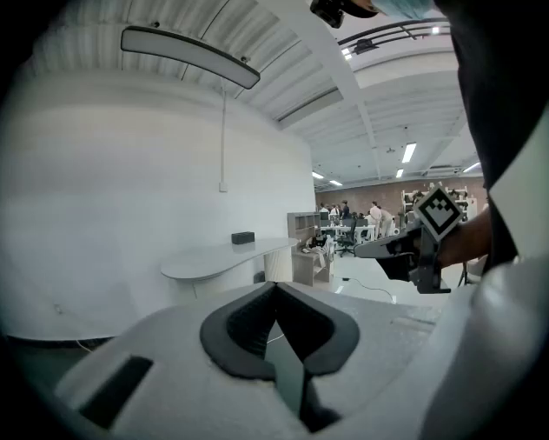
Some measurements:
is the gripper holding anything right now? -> nothing that i can see
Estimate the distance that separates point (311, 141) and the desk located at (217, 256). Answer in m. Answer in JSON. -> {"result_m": 3.17}
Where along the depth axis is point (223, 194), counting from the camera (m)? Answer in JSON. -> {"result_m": 1.30}
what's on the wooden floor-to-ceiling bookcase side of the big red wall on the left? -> the big wall on the left is actually white, not red, and there's no tall bookcase on it.
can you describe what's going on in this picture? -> it's a wide fisheye view of a bright, open workspace with a white wall and a corrugated ceiling with long lights. a pale rounded table with a small dark box on it stands by the wall, and several people are around desks in the back. on the right, someone's hand is near a device with a black and white square marker on it.
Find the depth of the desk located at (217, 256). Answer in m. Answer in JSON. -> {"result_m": 0.88}
